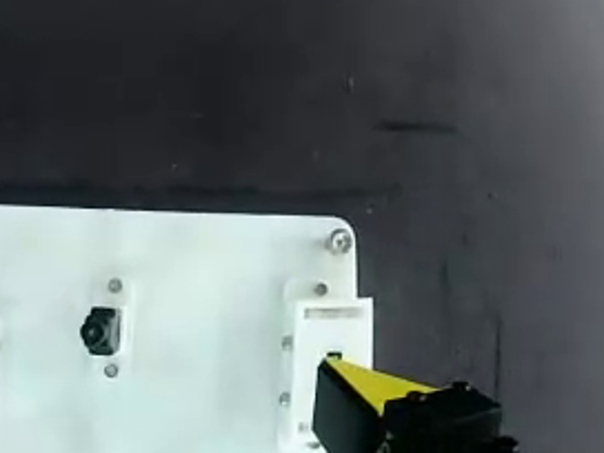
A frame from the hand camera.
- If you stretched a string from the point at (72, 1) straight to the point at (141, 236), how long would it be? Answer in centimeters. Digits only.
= 12.5
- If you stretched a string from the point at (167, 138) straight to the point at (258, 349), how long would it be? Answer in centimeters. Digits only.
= 9.3
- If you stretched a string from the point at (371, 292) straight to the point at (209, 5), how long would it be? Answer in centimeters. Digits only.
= 15.2
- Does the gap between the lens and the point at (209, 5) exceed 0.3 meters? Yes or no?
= No.
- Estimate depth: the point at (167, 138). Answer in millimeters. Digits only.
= 187
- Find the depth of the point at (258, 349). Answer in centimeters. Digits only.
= 17.3
